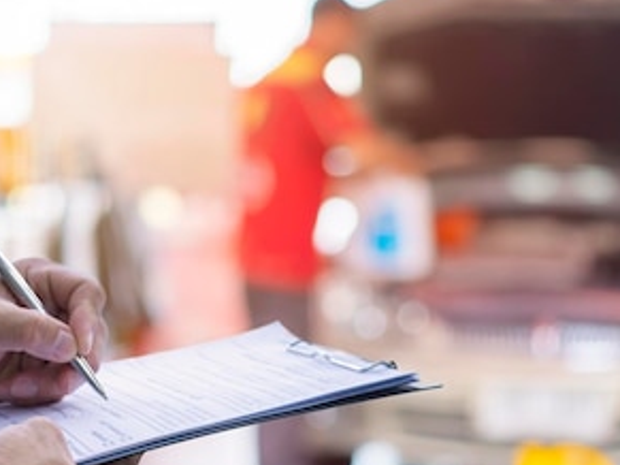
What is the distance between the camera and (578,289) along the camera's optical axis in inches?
185

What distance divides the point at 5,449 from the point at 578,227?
4648 mm

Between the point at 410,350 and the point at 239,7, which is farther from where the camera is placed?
the point at 239,7

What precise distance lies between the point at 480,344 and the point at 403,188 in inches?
21.5

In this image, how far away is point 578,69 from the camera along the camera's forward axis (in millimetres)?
5091

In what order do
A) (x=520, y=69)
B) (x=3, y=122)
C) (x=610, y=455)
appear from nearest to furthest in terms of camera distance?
(x=610, y=455) < (x=520, y=69) < (x=3, y=122)

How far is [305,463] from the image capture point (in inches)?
172

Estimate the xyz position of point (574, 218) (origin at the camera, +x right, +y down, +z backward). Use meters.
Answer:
(1.00, -0.05, -5.30)

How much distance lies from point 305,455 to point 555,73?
1733mm

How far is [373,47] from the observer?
482 cm

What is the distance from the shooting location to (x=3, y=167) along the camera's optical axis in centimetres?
697

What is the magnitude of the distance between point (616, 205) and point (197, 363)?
14.0ft

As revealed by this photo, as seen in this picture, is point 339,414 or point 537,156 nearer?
point 339,414

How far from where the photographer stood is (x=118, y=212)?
7834mm

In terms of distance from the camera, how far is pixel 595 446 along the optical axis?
13.6 feet

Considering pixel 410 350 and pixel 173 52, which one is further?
pixel 173 52

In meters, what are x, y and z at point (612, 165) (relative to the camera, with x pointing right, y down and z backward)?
(1.09, -0.24, -5.04)

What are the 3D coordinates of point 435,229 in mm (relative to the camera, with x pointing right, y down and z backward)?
(463, -12, -5173)

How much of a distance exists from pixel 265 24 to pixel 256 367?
712 cm

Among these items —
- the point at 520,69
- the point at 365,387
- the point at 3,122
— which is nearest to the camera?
the point at 365,387

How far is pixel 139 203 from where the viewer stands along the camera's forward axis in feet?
27.2

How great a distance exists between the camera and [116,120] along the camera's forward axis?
587cm

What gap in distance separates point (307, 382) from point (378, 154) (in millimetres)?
3872
